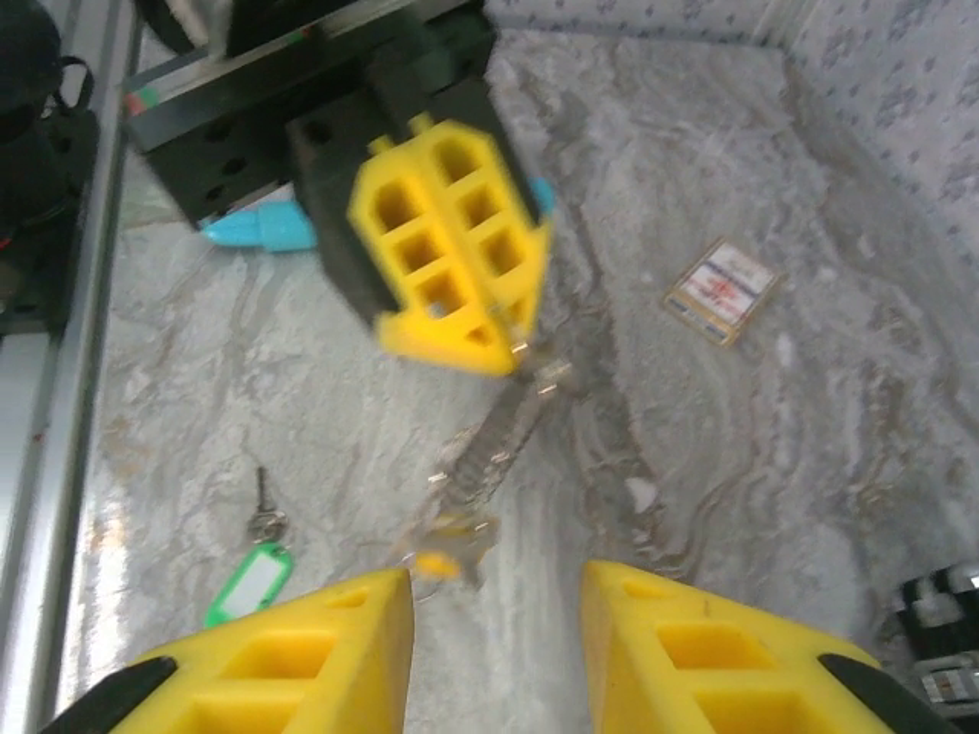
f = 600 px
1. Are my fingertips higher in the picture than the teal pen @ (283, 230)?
No
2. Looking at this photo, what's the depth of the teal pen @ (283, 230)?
15.0 inches
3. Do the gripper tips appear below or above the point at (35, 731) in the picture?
Above
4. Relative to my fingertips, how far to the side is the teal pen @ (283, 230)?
Left 5.2 inches
